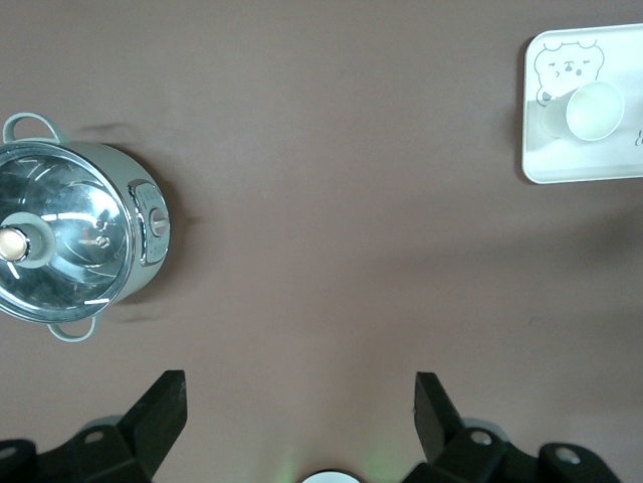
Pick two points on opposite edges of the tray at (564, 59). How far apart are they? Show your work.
Physical size ≈ 22.2 cm
Opposite edges: (582, 28), (582, 180)
Apparent size = 180 − 28 = 152 px
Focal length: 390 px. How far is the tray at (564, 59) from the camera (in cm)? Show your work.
Distance = focal length × physical size / apparent size = 390 × 22.2 / 152 = 57.0 cm
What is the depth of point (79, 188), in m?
0.536
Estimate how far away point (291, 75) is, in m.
0.589
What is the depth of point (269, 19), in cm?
57.4
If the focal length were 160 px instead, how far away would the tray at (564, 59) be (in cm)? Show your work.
Distance = focal length × physical size / apparent size = 160 × 22.2 / 152 = 23.4 cm
